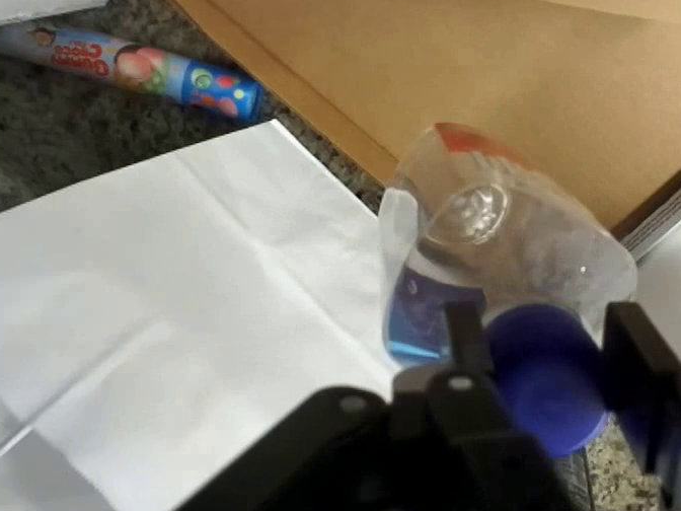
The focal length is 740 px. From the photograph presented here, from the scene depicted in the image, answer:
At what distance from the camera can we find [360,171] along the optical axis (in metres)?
0.606

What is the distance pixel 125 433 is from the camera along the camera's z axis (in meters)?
0.285

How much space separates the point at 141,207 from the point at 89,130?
0.944ft

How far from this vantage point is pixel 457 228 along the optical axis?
196 millimetres

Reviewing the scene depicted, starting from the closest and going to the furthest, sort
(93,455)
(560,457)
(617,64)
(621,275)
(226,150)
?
(560,457) < (621,275) < (93,455) < (226,150) < (617,64)

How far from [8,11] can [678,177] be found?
0.466 m

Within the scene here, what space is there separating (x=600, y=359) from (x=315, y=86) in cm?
45.1

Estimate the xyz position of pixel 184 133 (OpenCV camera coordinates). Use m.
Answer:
(-0.124, -0.098, 0.620)

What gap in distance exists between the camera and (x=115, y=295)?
1.067ft

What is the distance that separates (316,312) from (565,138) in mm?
258

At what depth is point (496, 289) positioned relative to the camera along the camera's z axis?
0.625 ft

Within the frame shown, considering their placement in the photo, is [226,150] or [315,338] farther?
[226,150]

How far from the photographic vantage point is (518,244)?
0.192 meters

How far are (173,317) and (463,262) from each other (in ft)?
0.601

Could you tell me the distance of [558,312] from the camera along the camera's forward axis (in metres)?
0.167

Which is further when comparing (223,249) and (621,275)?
(223,249)

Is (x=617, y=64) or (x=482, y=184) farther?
(x=617, y=64)

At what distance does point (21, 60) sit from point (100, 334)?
0.393m

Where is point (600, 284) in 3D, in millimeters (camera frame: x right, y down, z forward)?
(68, 7, 188)

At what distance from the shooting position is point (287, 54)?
22.50 inches

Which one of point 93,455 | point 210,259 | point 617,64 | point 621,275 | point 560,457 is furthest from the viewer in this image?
point 617,64

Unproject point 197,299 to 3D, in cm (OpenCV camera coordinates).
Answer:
(-6.7, 2.1, 36.1)

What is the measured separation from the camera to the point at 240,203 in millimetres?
451
